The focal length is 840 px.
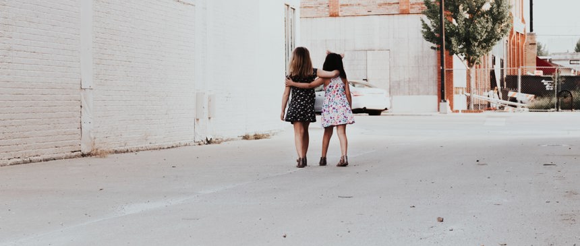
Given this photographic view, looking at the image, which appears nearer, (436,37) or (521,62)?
(436,37)

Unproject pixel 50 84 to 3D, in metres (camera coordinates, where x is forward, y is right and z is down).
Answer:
(12.68, -3.62, -0.58)

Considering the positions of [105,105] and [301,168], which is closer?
[301,168]

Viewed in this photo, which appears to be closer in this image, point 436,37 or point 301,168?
point 301,168

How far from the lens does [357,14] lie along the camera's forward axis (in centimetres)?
4003

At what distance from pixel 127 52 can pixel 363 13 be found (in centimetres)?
2639

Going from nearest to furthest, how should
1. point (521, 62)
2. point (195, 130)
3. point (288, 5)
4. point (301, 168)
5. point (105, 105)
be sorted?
point (301, 168) → point (105, 105) → point (195, 130) → point (288, 5) → point (521, 62)

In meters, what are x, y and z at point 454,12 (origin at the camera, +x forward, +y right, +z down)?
(37.72, 7.40, -4.99)

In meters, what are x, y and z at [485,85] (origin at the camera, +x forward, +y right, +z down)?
(47.31, 11.04, -2.10)

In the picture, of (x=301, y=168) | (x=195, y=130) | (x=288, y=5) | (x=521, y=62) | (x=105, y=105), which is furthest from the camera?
(x=521, y=62)

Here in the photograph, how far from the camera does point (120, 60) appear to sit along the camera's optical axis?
14.4 meters

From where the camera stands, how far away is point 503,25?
37625 mm

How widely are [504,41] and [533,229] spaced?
50.5 meters

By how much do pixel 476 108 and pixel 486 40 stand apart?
303 inches

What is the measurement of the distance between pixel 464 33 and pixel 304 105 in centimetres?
2676

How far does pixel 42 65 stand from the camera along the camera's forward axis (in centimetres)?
1245

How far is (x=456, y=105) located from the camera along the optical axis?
131ft

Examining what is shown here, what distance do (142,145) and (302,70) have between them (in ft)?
15.5

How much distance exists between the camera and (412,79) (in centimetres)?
3900

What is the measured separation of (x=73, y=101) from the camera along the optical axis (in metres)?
13.2

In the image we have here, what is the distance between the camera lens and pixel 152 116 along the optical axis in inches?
610

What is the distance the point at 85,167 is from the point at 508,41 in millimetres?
48642

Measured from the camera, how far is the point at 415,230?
247 inches
